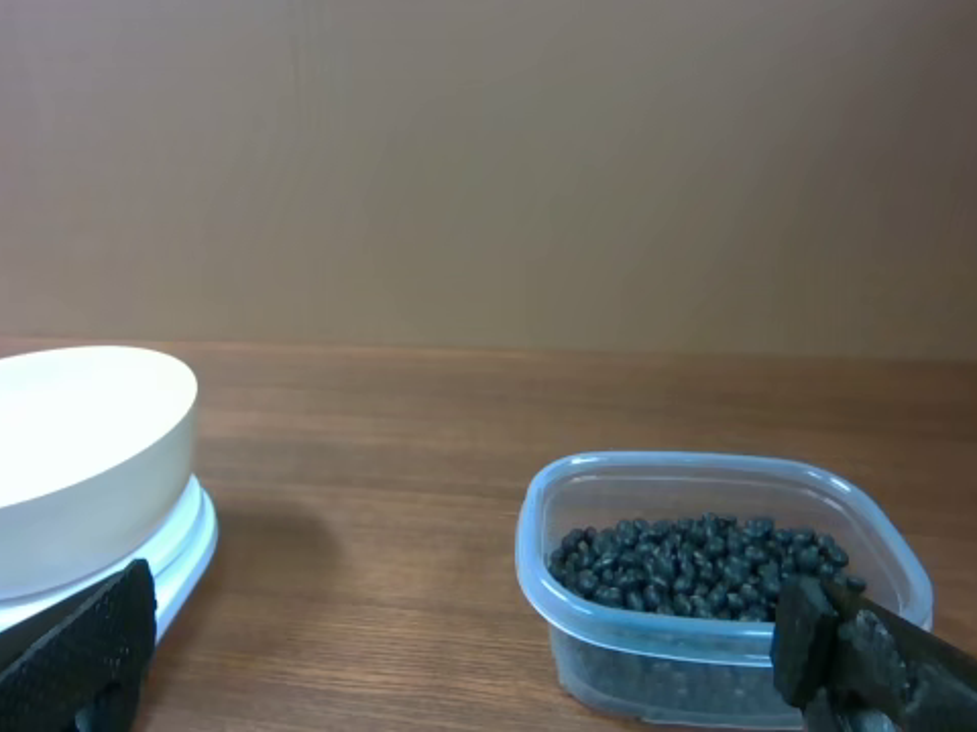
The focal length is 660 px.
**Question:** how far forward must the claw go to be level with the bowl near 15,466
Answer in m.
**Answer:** 0.247 m more.

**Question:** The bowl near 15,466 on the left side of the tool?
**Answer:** yes

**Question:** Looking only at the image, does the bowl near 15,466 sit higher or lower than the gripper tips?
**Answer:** In the image, the bowl near 15,466 appears higher than the gripper tips.

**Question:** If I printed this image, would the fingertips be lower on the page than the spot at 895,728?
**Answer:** No.

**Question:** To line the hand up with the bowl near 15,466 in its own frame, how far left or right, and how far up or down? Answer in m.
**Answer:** Move 0.269 m left and 0.140 m down.

